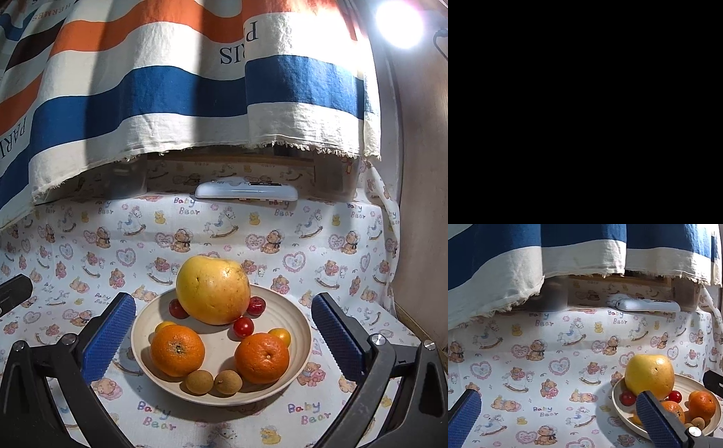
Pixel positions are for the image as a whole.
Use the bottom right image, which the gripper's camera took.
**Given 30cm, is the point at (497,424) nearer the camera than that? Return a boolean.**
True

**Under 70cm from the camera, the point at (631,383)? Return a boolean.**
True

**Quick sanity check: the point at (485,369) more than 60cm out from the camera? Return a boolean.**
False

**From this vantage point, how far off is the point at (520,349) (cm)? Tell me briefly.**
About 27.2cm.

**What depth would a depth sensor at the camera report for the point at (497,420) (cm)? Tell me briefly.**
22.8cm.

